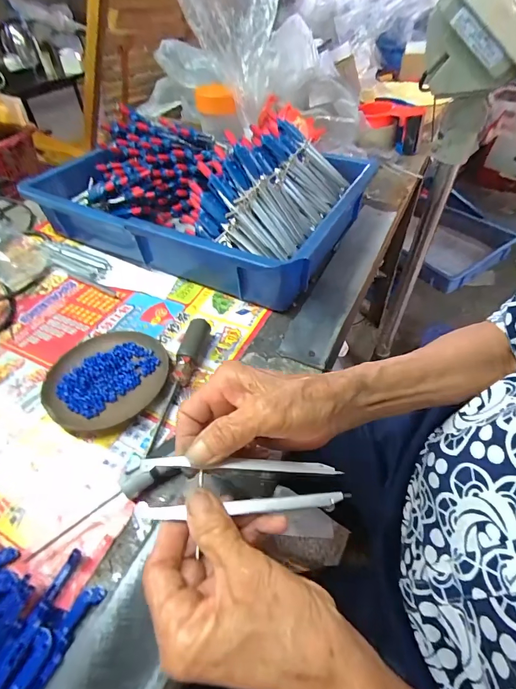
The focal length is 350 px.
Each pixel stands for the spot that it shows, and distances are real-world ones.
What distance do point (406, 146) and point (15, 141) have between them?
3.074ft

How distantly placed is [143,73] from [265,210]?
1.233 m

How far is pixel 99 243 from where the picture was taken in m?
0.533

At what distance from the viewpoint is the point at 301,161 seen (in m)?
0.475

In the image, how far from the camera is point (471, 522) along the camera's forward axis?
22.2cm

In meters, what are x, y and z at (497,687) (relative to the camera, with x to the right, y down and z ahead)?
(0.133, 0.190, 0.197)

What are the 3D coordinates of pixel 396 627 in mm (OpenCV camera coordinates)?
(124, 253, 317)

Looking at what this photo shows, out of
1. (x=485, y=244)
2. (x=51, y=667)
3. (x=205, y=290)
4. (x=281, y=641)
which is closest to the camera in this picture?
(x=281, y=641)

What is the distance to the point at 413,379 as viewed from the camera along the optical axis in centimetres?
25.6

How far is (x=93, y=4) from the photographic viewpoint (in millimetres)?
930

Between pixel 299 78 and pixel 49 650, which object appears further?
pixel 299 78

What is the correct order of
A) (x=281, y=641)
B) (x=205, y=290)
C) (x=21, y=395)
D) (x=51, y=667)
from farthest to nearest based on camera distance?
1. (x=205, y=290)
2. (x=21, y=395)
3. (x=51, y=667)
4. (x=281, y=641)

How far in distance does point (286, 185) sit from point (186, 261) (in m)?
0.160

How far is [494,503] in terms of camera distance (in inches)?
8.20

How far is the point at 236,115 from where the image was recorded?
603mm

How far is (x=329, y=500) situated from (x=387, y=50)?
1.536 m

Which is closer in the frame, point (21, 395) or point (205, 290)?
point (21, 395)

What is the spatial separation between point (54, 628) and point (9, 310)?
1.180ft

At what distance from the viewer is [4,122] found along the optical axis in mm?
857

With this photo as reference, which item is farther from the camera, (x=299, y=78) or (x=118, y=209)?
(x=299, y=78)

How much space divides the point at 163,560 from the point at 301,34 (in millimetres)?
836

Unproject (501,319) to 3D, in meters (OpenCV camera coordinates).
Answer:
(0.195, -0.020, 0.283)

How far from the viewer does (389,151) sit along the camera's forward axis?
0.701 metres
